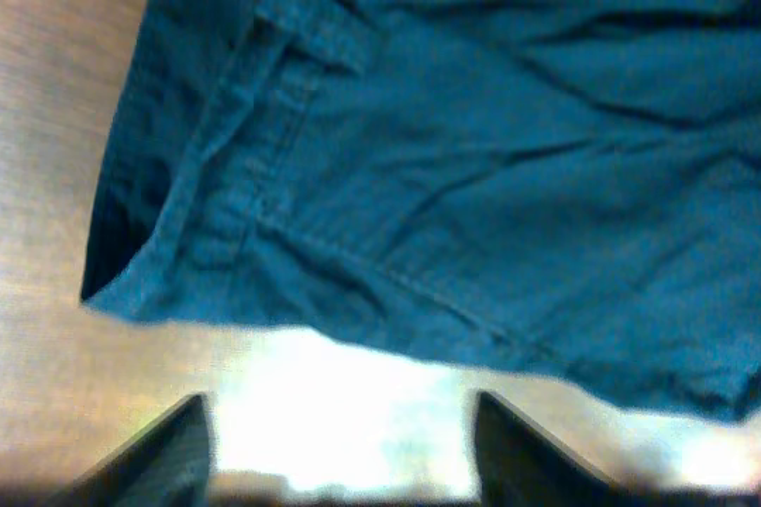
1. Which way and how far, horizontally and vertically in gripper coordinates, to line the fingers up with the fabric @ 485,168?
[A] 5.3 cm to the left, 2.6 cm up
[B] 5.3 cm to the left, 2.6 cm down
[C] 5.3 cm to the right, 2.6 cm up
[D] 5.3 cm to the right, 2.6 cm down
C
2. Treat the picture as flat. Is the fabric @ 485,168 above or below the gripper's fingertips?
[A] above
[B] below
A
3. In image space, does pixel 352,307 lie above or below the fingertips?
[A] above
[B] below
A
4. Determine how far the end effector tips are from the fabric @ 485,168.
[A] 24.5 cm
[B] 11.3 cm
B
